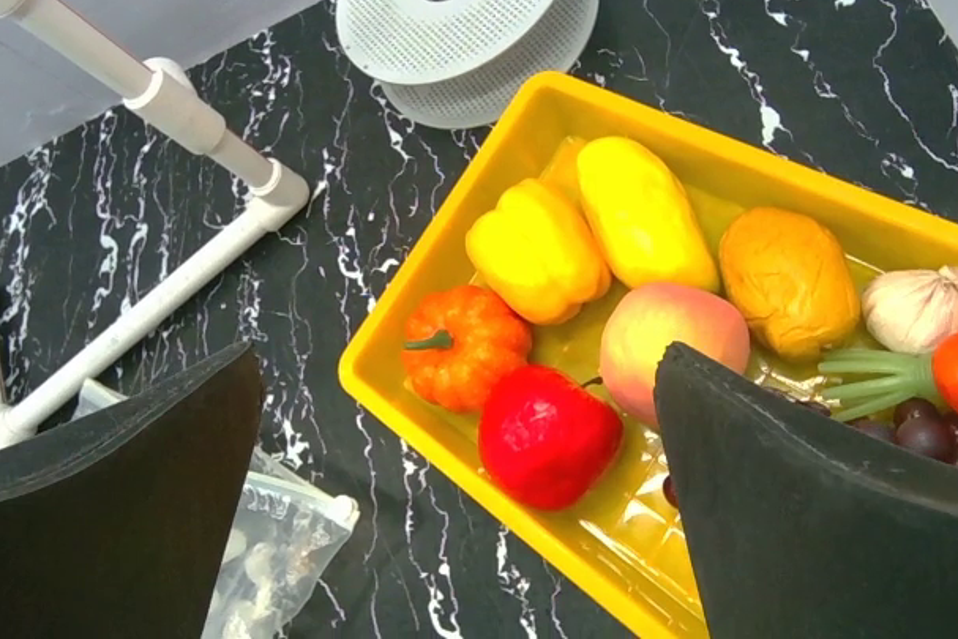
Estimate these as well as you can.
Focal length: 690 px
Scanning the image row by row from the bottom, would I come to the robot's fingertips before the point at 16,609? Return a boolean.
false
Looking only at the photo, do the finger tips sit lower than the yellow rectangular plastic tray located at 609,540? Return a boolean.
false
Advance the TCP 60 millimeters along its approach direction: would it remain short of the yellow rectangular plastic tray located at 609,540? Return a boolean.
false
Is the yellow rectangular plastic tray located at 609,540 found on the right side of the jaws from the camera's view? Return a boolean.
true
